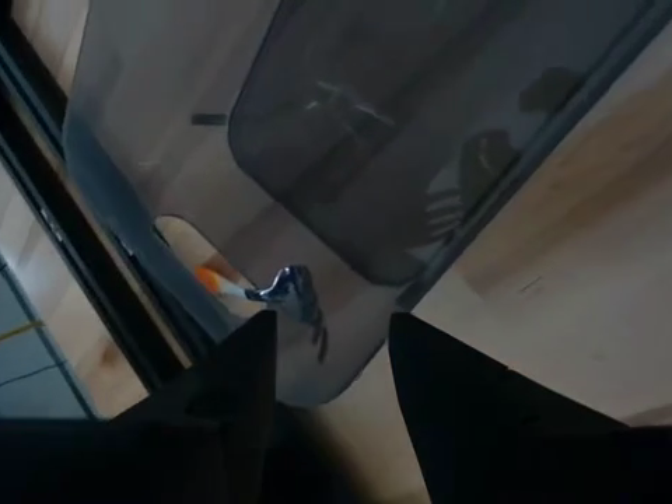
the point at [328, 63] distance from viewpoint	0.194 meters.
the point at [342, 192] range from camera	0.207 meters.
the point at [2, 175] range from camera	0.334 meters.
